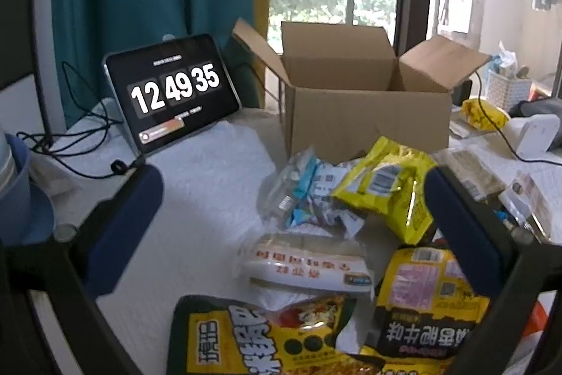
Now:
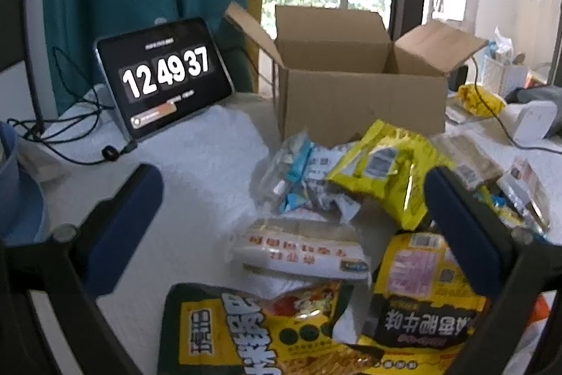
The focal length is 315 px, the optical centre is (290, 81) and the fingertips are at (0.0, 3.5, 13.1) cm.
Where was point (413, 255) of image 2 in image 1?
[415, 269]
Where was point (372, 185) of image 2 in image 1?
[375, 201]
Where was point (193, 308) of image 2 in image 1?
[201, 319]
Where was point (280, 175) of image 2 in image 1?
[287, 191]
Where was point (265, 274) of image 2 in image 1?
[271, 287]
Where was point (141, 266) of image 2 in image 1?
[150, 279]
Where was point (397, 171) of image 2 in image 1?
[400, 188]
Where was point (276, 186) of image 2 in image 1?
[282, 201]
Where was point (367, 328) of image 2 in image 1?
[370, 339]
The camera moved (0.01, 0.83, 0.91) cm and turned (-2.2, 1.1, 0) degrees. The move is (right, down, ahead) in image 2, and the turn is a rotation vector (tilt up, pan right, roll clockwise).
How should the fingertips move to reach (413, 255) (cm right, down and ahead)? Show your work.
Same point in image 1: (415, 269)
Lens distortion: too large to triangulate
Estimated depth ~ 23.2 cm
Right of the camera ~ 10.9 cm
Down from the camera ~ 15.4 cm
Offset = (right, down, depth) - fingertips = (10.9, 15.4, 23.2) - (0.0, 3.5, 13.1) = (10.9, 11.9, 10.1) cm
Would closing now pinch that exact spot? no
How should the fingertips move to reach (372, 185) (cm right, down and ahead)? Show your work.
Same point in image 1: (375, 201)
Lens distortion: too large to triangulate
Estimated depth ~ 30.0 cm
Right of the camera ~ 8.3 cm
Down from the camera ~ 10.5 cm
Offset = (right, down, depth) - fingertips = (8.3, 10.5, 30.0) - (0.0, 3.5, 13.1) = (8.3, 7.0, 16.9) cm
Would closing now pinch that exact spot? no
